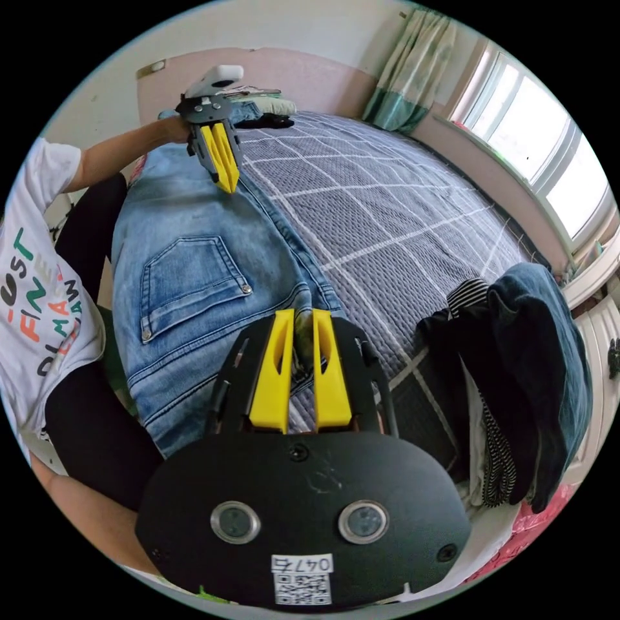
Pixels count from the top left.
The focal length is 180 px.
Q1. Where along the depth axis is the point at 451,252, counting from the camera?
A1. Estimated at 36.4 cm.

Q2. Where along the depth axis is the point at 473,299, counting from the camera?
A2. Estimated at 16.2 cm.

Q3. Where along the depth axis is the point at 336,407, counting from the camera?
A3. Estimated at 6.4 cm.

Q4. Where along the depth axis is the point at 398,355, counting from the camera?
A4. Estimated at 23.0 cm.

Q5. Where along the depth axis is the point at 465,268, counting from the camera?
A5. Estimated at 34.1 cm.

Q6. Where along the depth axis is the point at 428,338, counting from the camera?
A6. Estimated at 24.1 cm.

